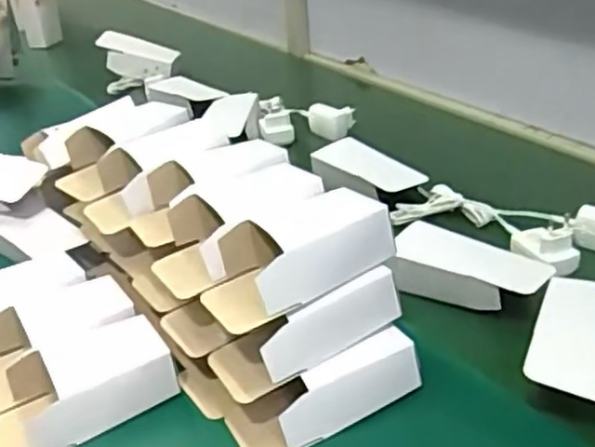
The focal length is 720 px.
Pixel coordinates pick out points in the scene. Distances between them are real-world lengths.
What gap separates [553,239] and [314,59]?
0.794m

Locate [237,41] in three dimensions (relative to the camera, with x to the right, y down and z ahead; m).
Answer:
(-0.129, -0.392, 1.549)

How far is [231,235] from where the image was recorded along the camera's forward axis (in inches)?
21.77

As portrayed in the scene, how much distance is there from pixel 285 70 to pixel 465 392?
96.6 cm

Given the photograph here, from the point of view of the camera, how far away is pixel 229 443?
0.536m

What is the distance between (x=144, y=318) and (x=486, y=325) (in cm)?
29.5

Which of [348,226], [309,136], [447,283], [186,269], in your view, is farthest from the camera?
[309,136]

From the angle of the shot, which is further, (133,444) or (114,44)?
(114,44)

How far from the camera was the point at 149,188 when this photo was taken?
2.153 ft

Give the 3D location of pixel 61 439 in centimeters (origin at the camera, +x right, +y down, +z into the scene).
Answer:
(-17.5, 16.0, 53.2)

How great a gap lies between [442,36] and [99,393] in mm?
1065

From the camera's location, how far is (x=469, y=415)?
20.94 inches

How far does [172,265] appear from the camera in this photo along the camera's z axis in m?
0.591

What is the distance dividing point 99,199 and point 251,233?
204 mm

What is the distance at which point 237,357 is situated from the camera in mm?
554

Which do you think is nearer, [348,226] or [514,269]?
[348,226]

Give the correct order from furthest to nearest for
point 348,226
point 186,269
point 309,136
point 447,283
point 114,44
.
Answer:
1. point 114,44
2. point 309,136
3. point 447,283
4. point 186,269
5. point 348,226

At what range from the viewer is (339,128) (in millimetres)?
1040

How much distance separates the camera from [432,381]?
56.7cm

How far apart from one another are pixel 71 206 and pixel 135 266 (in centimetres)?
15.2

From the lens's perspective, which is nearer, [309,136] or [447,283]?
[447,283]

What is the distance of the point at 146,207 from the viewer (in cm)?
65.8

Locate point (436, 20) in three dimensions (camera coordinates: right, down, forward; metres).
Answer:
(0.261, -0.382, 1.360)
